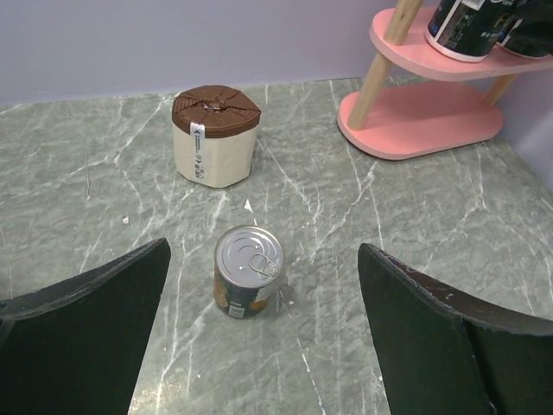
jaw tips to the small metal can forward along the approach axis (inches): 3.2
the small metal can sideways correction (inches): left: 0.8
